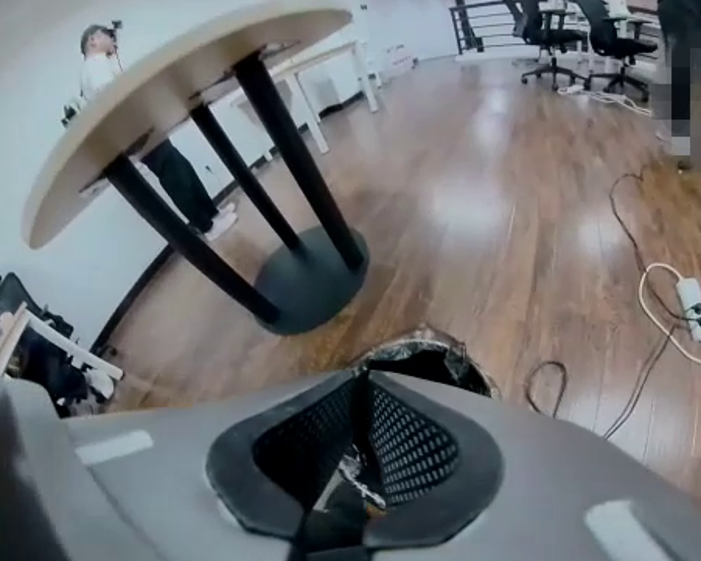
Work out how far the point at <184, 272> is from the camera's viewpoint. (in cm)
Approx. 139.1 cm.

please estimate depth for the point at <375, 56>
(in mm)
Approx. 2624 mm.

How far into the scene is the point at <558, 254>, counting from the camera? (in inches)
Approx. 21.7 in.

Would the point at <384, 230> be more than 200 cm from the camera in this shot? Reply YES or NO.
NO.

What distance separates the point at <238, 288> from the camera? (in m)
Approx. 0.681 m.

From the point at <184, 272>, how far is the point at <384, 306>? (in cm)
Approx. 139.4 cm.

